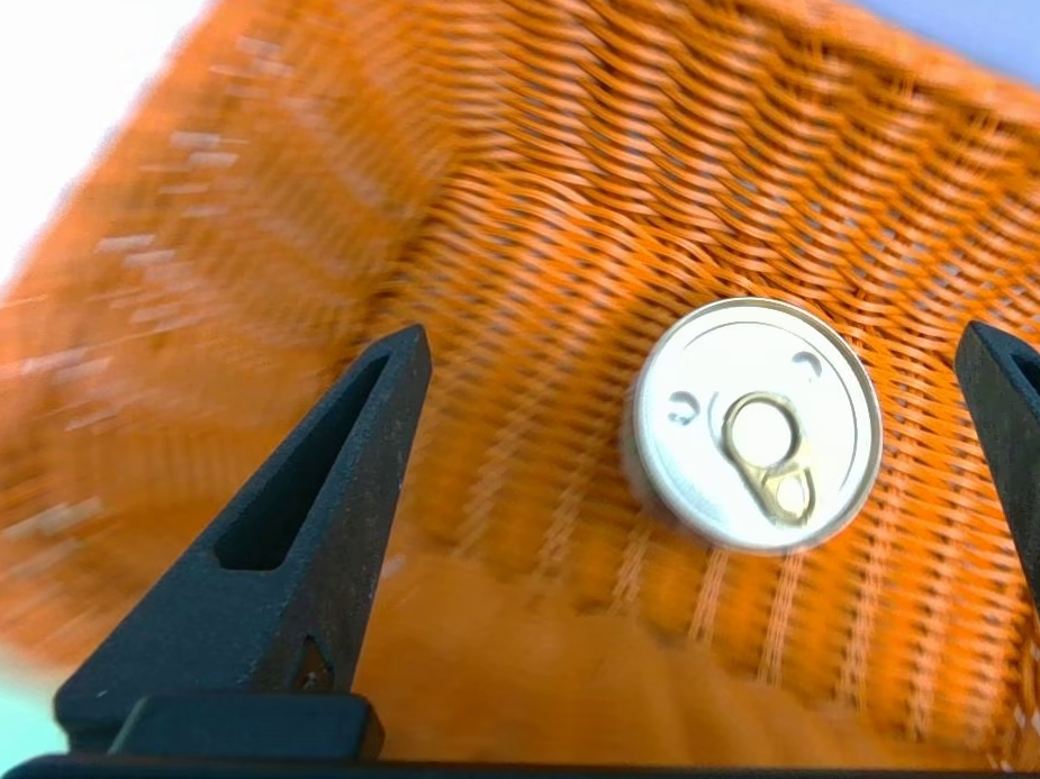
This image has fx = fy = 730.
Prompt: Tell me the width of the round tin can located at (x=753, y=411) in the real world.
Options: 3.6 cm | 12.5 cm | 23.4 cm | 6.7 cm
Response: 6.7 cm

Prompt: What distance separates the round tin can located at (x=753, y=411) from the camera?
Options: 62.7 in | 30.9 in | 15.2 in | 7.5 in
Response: 7.5 in

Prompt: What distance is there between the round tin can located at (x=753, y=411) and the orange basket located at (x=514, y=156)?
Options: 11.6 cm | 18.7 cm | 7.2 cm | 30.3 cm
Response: 11.6 cm

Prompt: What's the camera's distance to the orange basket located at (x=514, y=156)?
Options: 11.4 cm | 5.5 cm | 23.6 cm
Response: 23.6 cm

